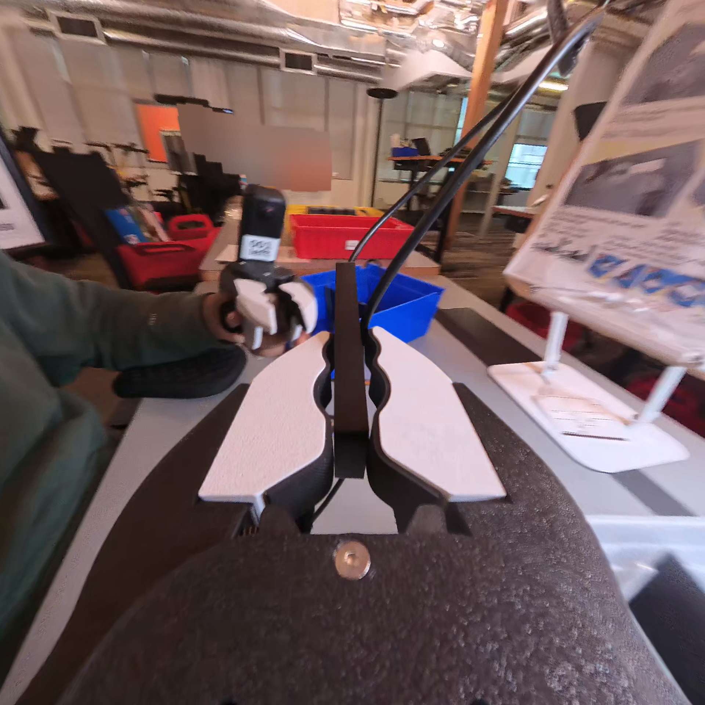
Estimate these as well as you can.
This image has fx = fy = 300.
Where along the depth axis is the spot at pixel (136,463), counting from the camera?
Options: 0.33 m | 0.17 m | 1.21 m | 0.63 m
0.33 m

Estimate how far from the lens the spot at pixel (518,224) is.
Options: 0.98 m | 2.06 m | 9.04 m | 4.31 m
2.06 m

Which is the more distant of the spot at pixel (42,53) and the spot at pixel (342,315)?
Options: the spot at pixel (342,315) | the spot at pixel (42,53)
the spot at pixel (42,53)

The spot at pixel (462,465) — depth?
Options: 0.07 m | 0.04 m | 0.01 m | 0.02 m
0.07 m

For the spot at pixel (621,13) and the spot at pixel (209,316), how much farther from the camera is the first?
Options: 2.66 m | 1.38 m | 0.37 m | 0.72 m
2.66 m

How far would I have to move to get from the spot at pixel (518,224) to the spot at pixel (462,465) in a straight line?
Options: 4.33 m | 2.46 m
2.46 m

